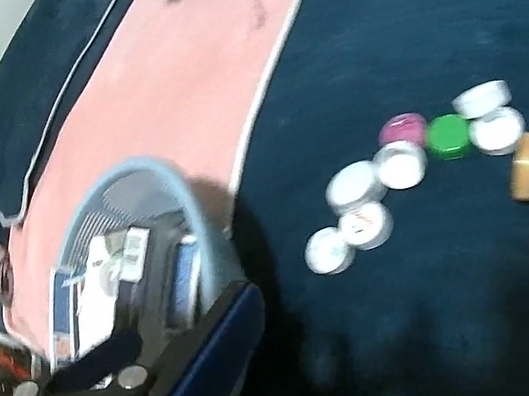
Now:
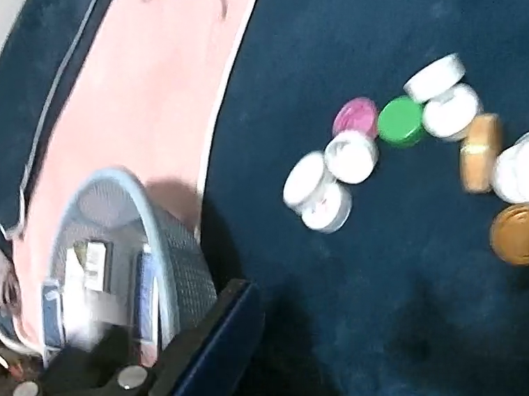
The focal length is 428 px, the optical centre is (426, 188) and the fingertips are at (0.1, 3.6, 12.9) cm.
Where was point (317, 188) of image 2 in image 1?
[365, 192]
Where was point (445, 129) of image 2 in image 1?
[491, 145]
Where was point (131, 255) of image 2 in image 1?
[169, 244]
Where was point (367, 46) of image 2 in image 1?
[412, 65]
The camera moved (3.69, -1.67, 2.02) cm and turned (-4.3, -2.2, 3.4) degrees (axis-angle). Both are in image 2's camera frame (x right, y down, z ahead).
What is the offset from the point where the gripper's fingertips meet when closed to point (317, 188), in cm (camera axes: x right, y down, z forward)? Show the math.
Match in image 1: (365, 192)
Lens distortion: small
Without the rotation = (365, 192) rotated by (4.3, 2.2, -3.4) degrees = (381, 163)
Shift in x = 381 - 317 = 64 px
Pixels from centre = 381 - 426 = -45 px
Depth = (focal length * move right - pixels from centre * move ahead) / shift = (428 * 3.69 - (-45) * 2.02) / 64 = (1579.32 - (-90.9)) / 64 = 1670.22 / 64 = 26.1 cm
Right of the camera ~ -6.8 cm
Down from the camera ~ 0.0 cm
Offset = (right, down, depth) - fingertips = (-6.8, 0.0, 26.1) - (0.1, 3.6, 12.9) = (-6.9, -3.6, 13.2) cm
Between the fingers? no
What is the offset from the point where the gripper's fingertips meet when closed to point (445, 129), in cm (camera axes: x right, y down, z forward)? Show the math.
Match in image 1: (491, 145)
Lens distortion: small
Without the rotation = (491, 145) rotated by (4.3, 2.2, -3.4) degrees = (505, 108)
Shift in x = 505 - 445 = 60 px
Pixels from centre = 505 - 426 = 79 px
Depth = (focal length * move right - pixels from centre * move ahead) / shift = (428 * 3.69 - 79 * 2.02) / 60 = (1579.32 - 159.58) / 60 = 1419.74 / 60 = 23.7 cm
Right of the camera = (x - centre x) * depth / focal length = (445 - 426) * 23.7 / 428 = 1.1 cm
Down from the camera = (y - centre y) * depth / focal length = (129 - 188) * 23.7 / 428 = -3.3 cm
Offset = (right, down, depth) - fingertips = (1.1, -3.3, 23.7) - (0.1, 3.6, 12.9) = (1.0, -6.9, 10.8) cm
Between the fingers? no
